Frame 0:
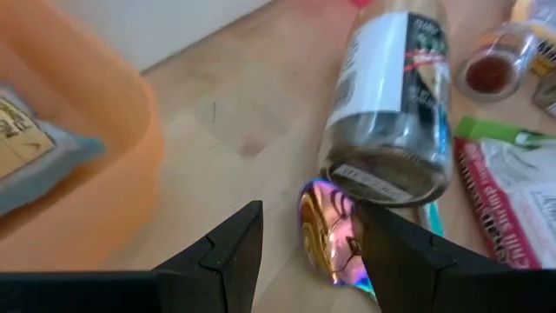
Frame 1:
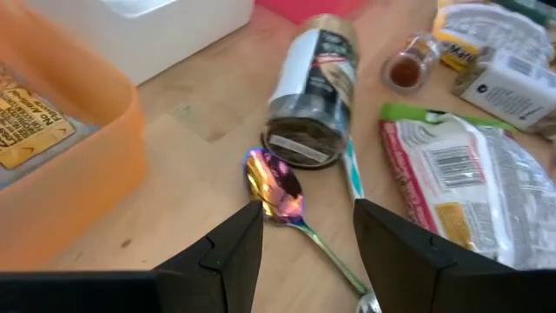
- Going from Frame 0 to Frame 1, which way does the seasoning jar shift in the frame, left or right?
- left
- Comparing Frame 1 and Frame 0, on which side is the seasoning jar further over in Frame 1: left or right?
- left
